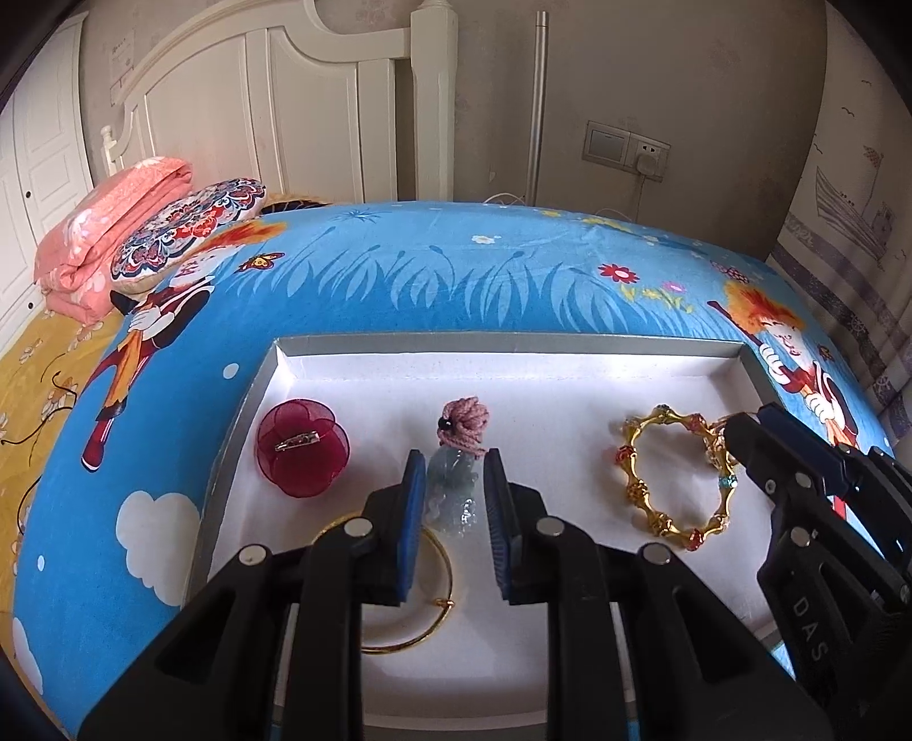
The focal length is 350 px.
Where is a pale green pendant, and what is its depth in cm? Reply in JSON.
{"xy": [453, 490], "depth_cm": 13.6}
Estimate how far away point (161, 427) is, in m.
0.162
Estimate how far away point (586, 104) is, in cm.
48.8
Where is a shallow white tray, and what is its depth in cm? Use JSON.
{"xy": [513, 347], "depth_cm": 17.6}
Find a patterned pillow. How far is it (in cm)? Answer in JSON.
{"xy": [188, 228], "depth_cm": 42.9}
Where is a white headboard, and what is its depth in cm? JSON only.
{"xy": [319, 97], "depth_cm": 54.4}
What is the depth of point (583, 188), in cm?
61.8
